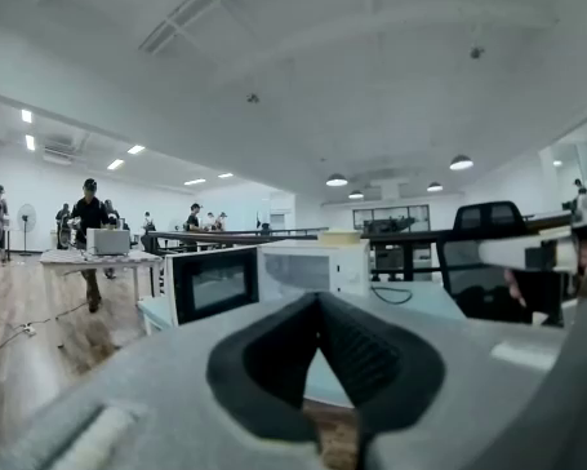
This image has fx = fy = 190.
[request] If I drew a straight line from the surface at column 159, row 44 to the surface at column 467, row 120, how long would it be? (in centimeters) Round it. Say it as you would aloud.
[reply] Five hundred ninety-eight centimetres.
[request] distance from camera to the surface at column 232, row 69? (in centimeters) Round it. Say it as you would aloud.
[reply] Two hundred thirty-six centimetres.
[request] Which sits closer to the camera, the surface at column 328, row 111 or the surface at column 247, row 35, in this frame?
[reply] The surface at column 247, row 35.
